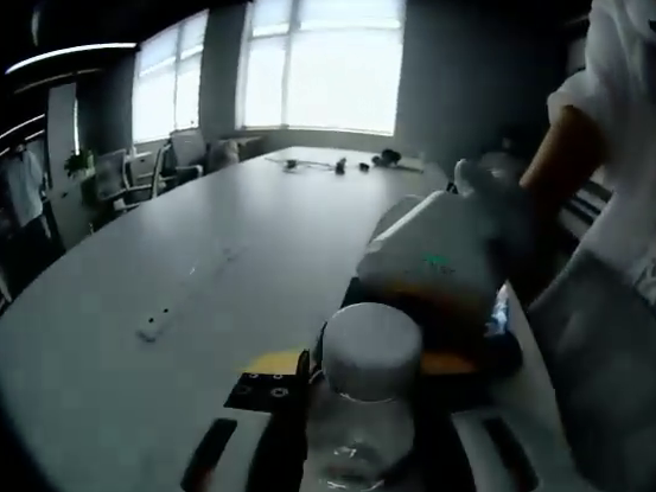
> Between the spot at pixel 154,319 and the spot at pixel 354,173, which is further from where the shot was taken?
The spot at pixel 354,173.
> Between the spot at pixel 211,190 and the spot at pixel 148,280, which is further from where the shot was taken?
The spot at pixel 211,190.
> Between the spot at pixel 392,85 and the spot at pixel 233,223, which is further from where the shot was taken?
The spot at pixel 392,85.
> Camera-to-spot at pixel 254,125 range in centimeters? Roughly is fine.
About 255 cm.
